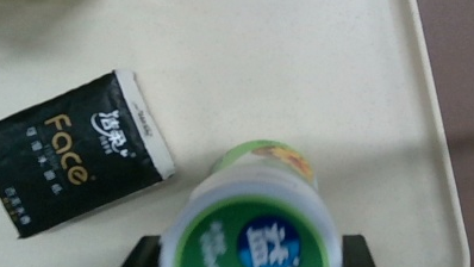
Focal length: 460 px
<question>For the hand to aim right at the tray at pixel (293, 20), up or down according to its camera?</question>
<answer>up</answer>
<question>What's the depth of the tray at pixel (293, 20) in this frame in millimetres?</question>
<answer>223 mm</answer>
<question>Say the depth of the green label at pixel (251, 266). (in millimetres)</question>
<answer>130 mm</answer>
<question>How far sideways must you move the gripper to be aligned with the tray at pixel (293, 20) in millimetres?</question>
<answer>13 mm right</answer>
